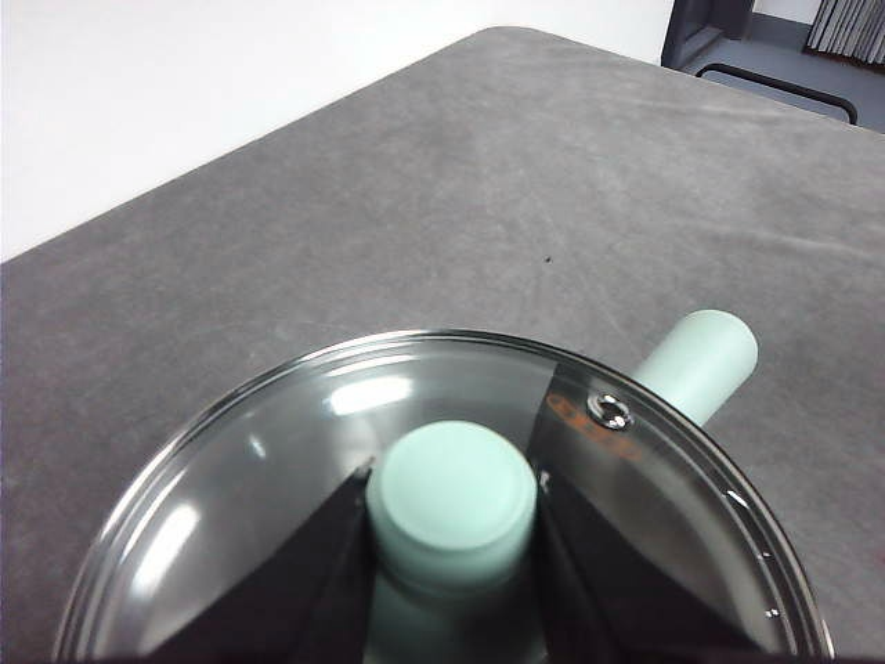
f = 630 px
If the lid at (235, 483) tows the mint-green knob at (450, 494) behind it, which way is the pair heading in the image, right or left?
Left
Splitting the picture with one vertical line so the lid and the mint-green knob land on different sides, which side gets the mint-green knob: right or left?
Right
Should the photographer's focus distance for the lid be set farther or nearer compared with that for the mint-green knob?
Farther
